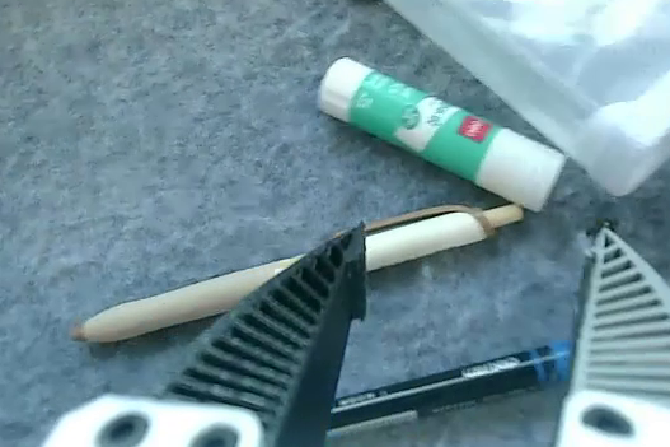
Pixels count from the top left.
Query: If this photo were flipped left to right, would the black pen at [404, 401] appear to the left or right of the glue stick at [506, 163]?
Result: Right
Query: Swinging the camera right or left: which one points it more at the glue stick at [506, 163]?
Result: Right
